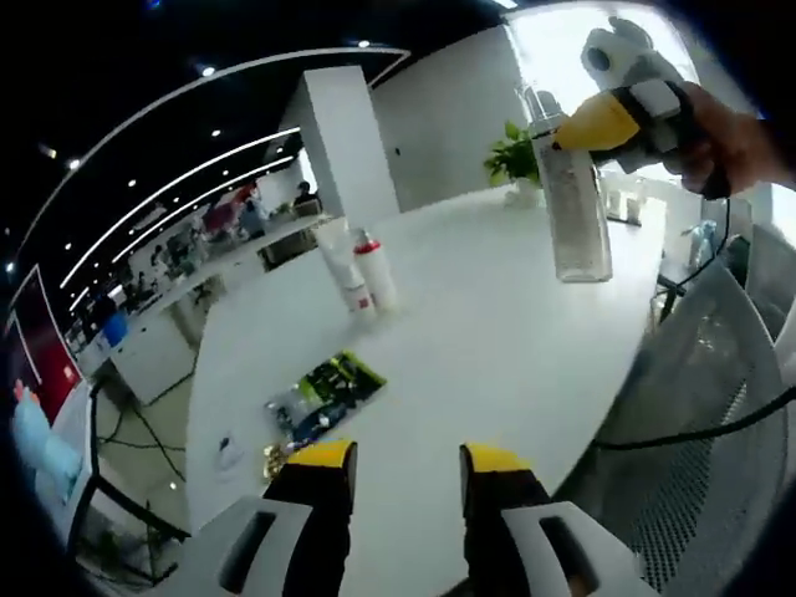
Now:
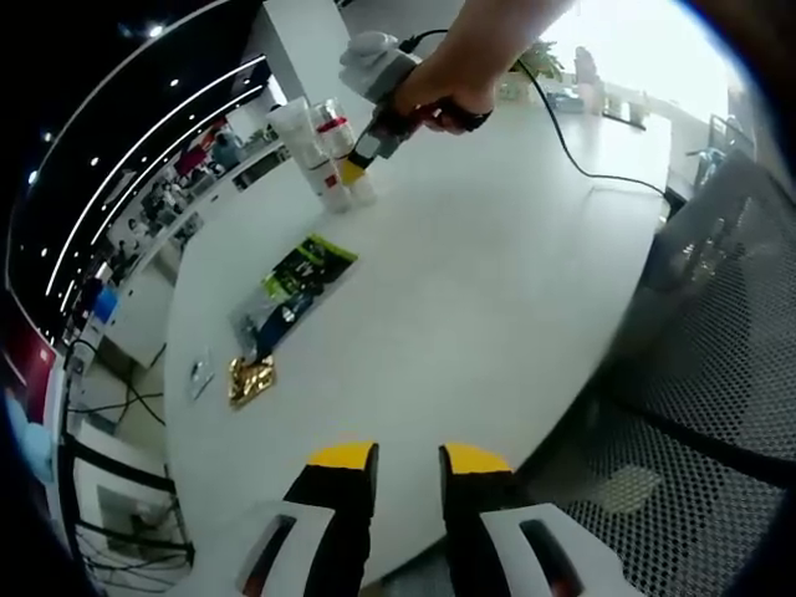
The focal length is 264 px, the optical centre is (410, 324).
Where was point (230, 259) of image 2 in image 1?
[261, 346]
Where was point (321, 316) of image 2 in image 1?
[355, 425]
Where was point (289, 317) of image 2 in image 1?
[324, 422]
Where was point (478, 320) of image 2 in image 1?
[479, 443]
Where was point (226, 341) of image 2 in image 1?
[260, 426]
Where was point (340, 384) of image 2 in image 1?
[370, 483]
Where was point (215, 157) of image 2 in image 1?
[241, 220]
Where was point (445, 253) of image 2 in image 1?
[458, 385]
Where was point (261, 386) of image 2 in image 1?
hidden
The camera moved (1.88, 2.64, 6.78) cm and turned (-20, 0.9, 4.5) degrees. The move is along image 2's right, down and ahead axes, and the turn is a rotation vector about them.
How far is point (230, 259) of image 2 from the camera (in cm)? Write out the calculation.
Match in image 1: (261, 346)
Lens distortion: too large to triangulate
Depth by eye ≈ 40.0 cm
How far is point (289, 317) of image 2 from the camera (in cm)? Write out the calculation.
Match in image 1: (324, 422)
Lens distortion: too large to triangulate
Depth by eye ≈ 24.2 cm
